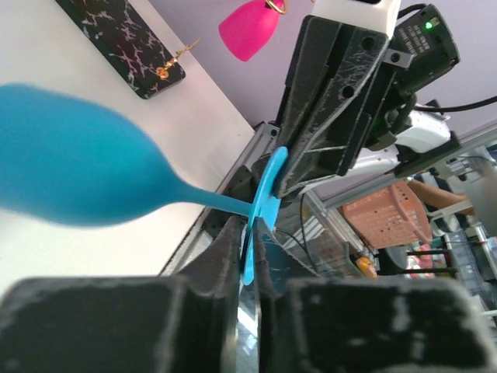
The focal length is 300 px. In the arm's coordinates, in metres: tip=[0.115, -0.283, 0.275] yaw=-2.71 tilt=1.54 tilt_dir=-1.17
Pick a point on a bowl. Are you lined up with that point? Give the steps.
Bowl: at (74, 167)
Spot straight below the gripper: (55, 319)
Gap right in the picture ≈ -0.072 m, after correcting for the viewing angle (in raw pixels, the point is right of the landing spot)
Gap up in the picture ≈ 0.022 m
Picture right, in the arm's axes = (cos(yaw), sin(yaw)) = (cos(-2.71), sin(-2.71)) = (-0.908, -0.418)
Picture up, in the arm's axes = (-sin(yaw), cos(yaw)) = (0.418, -0.908)
Move = gap right × picture right + gap up × picture up = -0.072 × (-0.908, -0.418) + 0.022 × (0.418, -0.908) = (0.075, 0.010) m
Goal = tip + move = (0.115, -0.283) + (0.075, 0.010) = (0.190, -0.273) m
Distance to move = √(0.075² + 0.010²) = 0.076 m
Lined up (within 0.02 m)? 0.076 ≥ 0.02, so no
